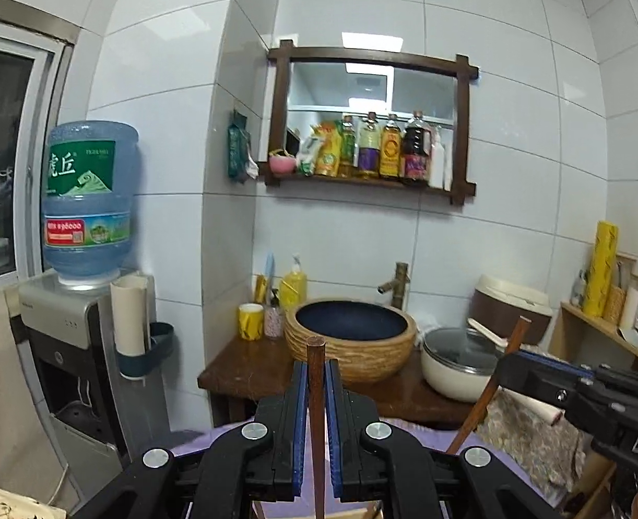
Check the photo: how much farther is the point at <410, 107> than the point at <442, 408>? Tell me briefly.
33.9 centimetres, approximately.

Estimate the depth separation of the point at <305, 161> relative to the point at <222, 74>. Tell me briefly.
About 28.1 centimetres further away.

please estimate depth for the point at <342, 288>
Tell me briefly.
116.8 centimetres or so.

